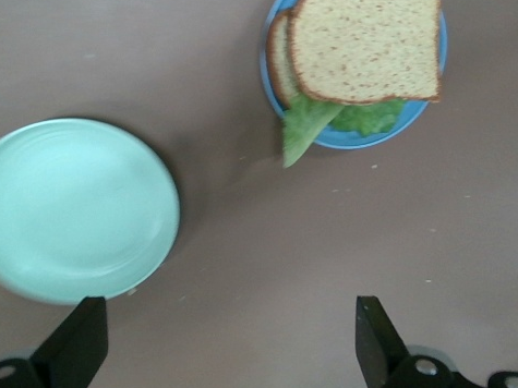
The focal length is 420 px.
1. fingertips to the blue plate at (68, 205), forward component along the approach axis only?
Approx. 26.7 cm.
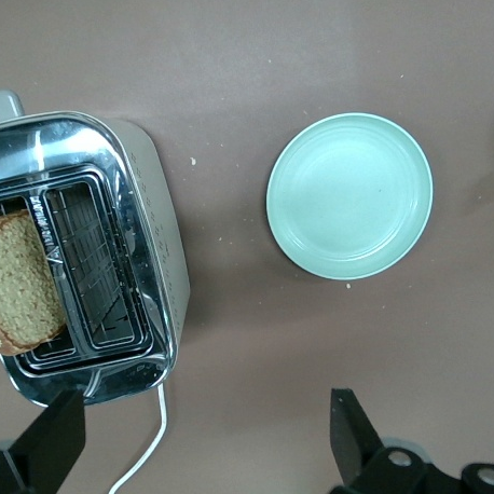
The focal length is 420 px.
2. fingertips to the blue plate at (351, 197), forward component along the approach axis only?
Approx. 35.8 cm.
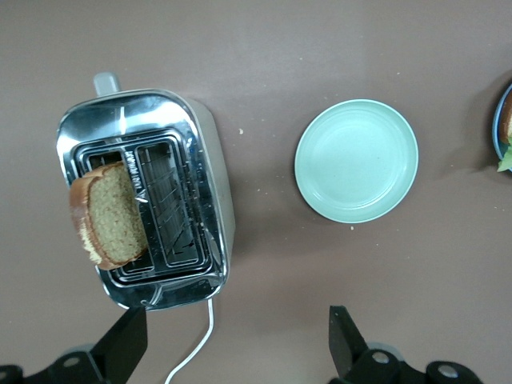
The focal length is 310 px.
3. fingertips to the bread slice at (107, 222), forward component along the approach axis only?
Approx. 14.8 cm.
